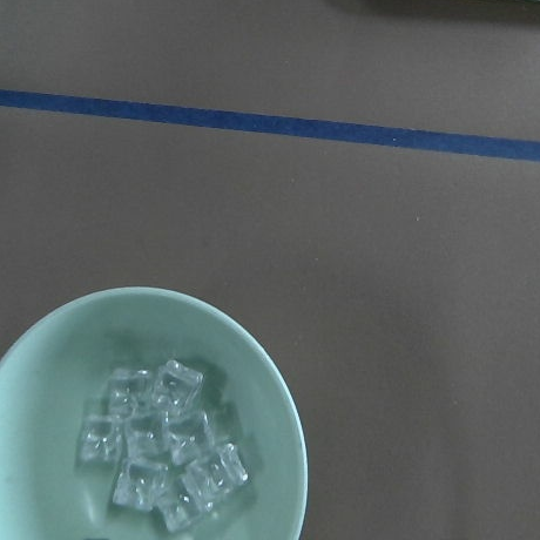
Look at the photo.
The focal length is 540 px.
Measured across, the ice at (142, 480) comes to 22 millimetres.
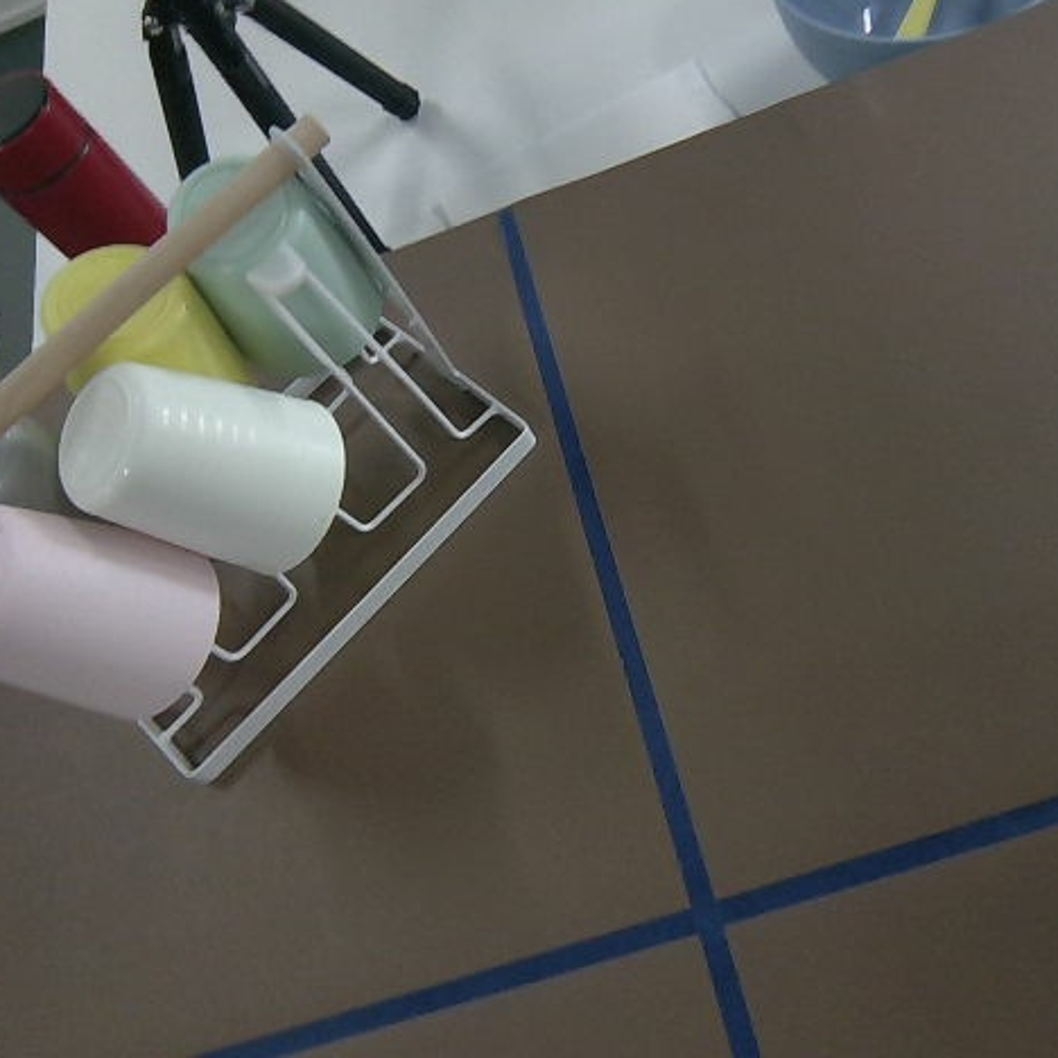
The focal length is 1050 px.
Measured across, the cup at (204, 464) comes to 64 millimetres.
